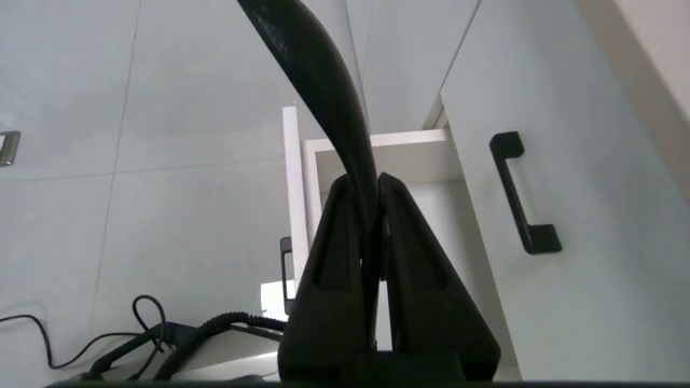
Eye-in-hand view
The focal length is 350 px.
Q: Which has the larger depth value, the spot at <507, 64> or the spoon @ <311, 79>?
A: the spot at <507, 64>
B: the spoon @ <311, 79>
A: A
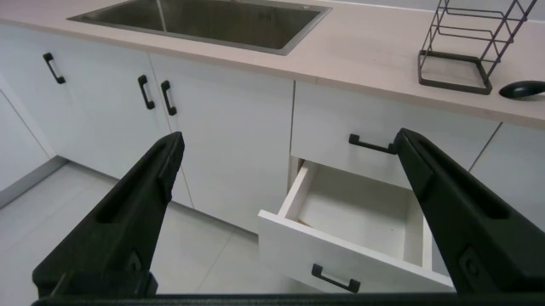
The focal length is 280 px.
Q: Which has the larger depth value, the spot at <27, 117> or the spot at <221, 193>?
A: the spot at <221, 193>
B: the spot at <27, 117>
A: B
